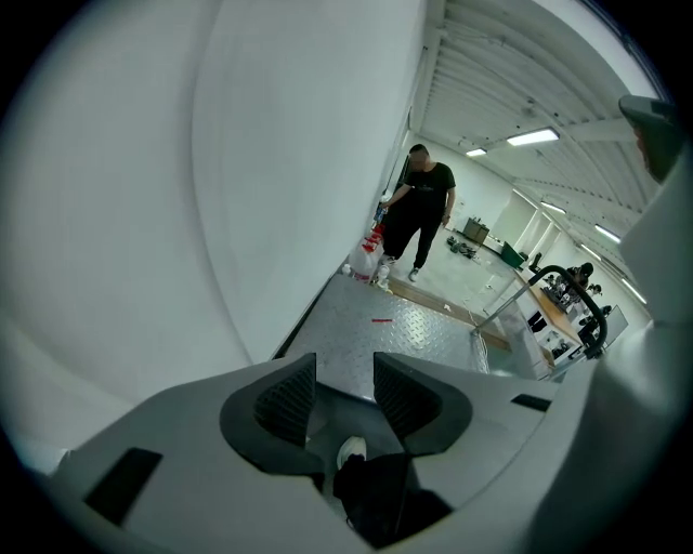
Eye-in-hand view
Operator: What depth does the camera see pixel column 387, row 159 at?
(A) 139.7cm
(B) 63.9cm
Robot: A
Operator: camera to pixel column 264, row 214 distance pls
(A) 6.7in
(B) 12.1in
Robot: B
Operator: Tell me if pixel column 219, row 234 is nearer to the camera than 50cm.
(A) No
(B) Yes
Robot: B
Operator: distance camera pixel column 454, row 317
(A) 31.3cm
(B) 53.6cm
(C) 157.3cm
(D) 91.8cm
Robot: C
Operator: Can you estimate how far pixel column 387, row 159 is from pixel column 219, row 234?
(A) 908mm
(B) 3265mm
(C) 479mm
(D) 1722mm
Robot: D
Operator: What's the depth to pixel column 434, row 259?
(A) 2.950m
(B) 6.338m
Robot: A
